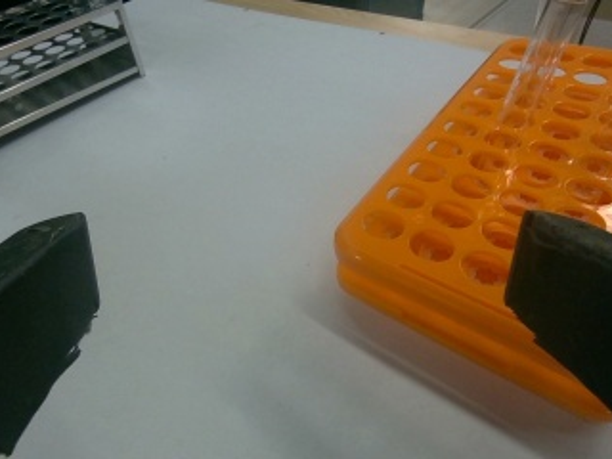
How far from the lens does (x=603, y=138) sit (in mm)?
228

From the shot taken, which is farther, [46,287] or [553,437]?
[553,437]

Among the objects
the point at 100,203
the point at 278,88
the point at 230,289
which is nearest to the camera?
the point at 230,289

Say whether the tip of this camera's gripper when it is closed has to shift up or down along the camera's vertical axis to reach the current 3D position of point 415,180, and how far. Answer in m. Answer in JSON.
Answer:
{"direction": "up", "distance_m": 0.030}

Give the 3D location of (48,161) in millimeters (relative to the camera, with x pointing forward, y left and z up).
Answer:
(322, 210, 56)

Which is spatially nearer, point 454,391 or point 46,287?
point 46,287

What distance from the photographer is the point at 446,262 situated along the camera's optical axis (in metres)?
0.172

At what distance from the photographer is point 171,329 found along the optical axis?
0.688ft

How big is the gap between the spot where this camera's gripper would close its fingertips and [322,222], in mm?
148

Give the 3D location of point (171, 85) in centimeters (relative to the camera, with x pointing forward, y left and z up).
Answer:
(40.4, 13.5, 14.4)

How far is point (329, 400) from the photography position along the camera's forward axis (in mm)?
183

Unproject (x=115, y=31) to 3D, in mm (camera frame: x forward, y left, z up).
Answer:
(394, 188, 196)

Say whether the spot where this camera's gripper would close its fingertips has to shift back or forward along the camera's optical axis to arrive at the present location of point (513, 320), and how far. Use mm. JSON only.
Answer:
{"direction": "forward", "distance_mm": 42}

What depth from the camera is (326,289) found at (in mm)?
225

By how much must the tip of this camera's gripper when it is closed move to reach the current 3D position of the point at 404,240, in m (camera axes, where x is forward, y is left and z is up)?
(0.069, -0.042, 0.002)

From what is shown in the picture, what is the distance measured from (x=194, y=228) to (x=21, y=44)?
0.740 ft

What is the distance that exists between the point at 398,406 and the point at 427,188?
3.93 inches

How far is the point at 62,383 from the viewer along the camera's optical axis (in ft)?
0.625

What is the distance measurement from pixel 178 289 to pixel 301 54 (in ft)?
1.003

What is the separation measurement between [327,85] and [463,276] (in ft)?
0.876

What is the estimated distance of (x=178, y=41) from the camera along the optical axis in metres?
0.481

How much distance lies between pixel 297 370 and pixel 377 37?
1.255ft

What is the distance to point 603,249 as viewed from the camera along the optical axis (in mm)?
70

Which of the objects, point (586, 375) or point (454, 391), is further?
point (454, 391)

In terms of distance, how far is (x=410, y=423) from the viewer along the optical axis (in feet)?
0.576

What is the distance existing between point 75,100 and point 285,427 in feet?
1.225

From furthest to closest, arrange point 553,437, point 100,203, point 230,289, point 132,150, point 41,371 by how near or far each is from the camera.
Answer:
1. point 132,150
2. point 100,203
3. point 230,289
4. point 553,437
5. point 41,371
